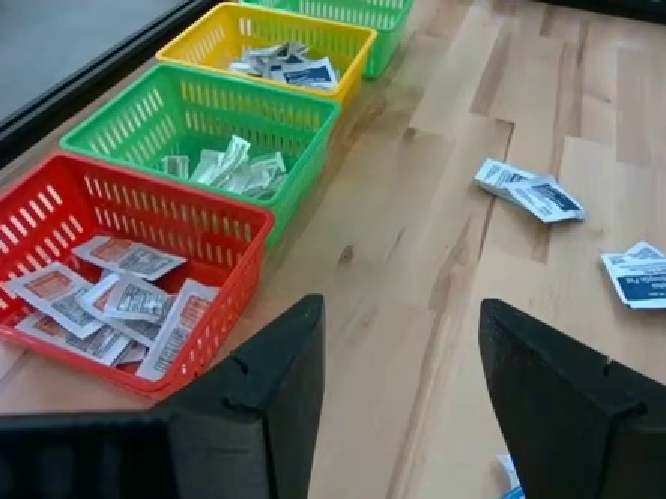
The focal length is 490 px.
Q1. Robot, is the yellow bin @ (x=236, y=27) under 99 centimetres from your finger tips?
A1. yes

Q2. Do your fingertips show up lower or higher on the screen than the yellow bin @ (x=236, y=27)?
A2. lower

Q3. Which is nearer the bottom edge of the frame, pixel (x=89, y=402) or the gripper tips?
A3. pixel (x=89, y=402)

